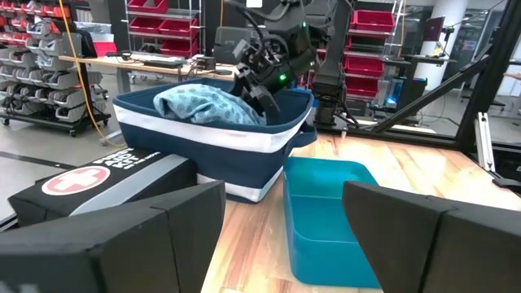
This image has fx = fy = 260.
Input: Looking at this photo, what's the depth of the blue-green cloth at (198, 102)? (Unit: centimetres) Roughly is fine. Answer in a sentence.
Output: Seen from the camera, the blue-green cloth at (198, 102) lies at a depth of 35 cm.
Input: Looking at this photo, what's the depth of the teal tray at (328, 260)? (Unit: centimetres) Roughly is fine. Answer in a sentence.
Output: Seen from the camera, the teal tray at (328, 260) lies at a depth of 26 cm.
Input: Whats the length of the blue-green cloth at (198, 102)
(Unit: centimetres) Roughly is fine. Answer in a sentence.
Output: A ruler laid along the blue-green cloth at (198, 102) would read about 13 cm.
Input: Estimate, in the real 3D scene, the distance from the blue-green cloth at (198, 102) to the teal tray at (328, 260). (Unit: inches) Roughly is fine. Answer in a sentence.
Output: Measured point to point, the blue-green cloth at (198, 102) and the teal tray at (328, 260) are 10 in apart.
